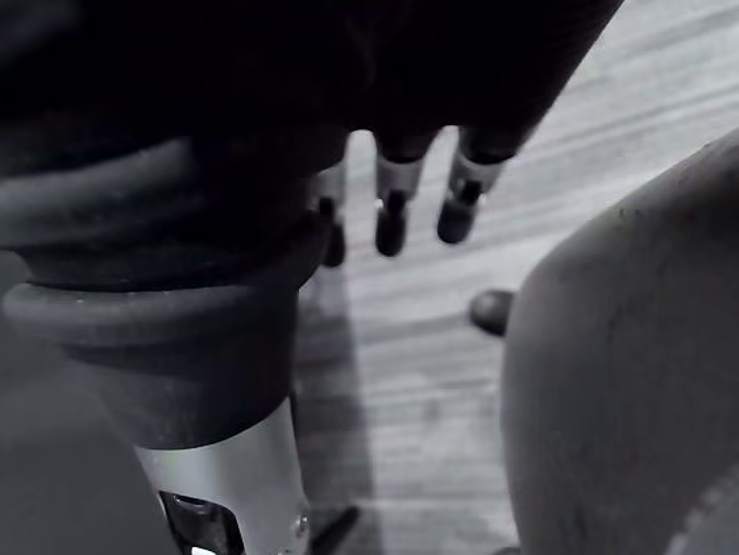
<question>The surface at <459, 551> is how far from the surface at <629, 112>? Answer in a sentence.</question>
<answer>My estimate is 0.652 m.</answer>
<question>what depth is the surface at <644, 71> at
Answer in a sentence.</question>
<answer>I'd say 0.539 m.</answer>
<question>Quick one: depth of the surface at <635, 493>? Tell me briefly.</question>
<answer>About 0.093 m.</answer>
